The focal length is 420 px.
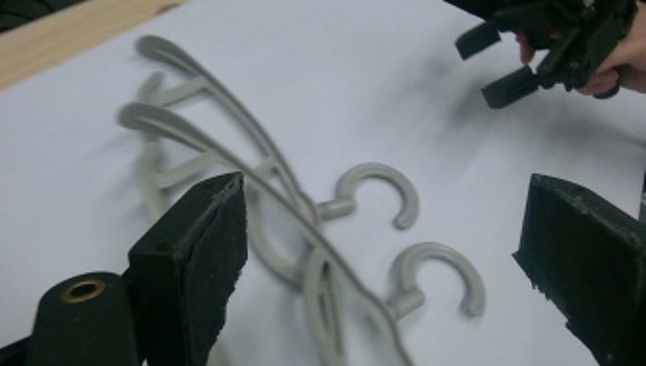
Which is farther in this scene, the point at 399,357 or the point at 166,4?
the point at 166,4

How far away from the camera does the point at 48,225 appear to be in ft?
0.942

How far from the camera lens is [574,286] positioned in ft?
0.264

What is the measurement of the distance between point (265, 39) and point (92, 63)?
0.165 metres

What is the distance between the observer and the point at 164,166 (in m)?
0.326

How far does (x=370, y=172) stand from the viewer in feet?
1.113

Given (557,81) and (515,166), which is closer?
(557,81)

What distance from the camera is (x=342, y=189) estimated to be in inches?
12.80

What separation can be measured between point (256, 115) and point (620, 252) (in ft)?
1.084

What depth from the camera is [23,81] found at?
36.3 centimetres

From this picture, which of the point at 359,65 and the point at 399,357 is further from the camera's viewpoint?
the point at 359,65

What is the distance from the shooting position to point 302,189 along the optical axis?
32.4 cm

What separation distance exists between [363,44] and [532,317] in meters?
0.322

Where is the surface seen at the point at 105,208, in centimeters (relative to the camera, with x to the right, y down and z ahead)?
(-15.1, 1.8, 29.9)

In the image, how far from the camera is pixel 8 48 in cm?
41.4

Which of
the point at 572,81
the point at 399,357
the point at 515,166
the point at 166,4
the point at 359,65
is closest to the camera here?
the point at 399,357

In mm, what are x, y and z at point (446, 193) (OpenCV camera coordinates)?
(105, 9, 344)

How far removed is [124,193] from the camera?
12.13 inches

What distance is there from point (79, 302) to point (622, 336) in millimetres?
89

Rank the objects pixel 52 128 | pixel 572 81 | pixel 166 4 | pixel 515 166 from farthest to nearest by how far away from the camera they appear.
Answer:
pixel 166 4 → pixel 515 166 → pixel 52 128 → pixel 572 81

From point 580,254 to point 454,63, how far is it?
1.371 ft

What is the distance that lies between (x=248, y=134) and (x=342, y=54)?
155 mm

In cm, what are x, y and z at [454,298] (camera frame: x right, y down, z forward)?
(9.3, 8.1, 28.8)
